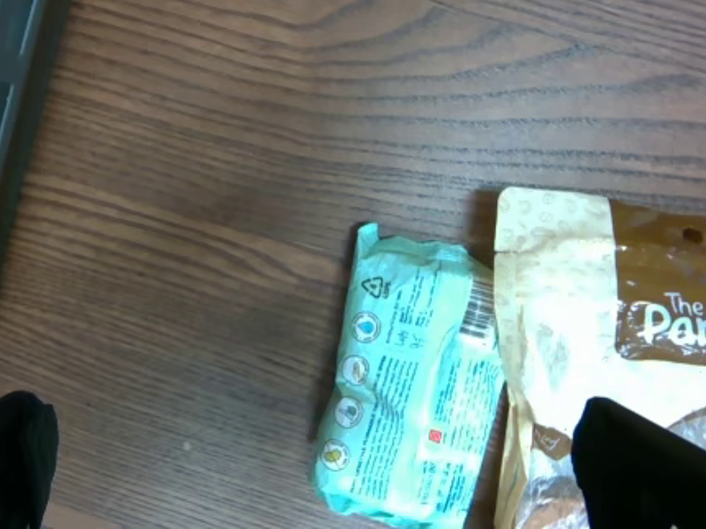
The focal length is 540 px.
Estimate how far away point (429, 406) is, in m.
0.227
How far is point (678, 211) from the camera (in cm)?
23.8
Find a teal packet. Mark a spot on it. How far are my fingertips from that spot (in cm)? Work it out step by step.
Where the fingertips would meet: pixel (302, 423), depth: about 9.5 cm
Teal packet: pixel (409, 416), depth: about 22.6 cm
Forward = object depth - fingertip depth = 22.6 - 9.5 = 13.1 cm
Right of the fingertips: about 4.4 cm
Down from the fingertips: about 4.3 cm
Distance = sqrt(forward^2 + right^2 + down^2) = sqrt(13.1^2 + 4.4^2 + 4.3^2) = 14.5 cm
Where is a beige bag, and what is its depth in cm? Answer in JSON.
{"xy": [664, 308], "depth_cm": 19.8}
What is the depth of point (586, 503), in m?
0.091
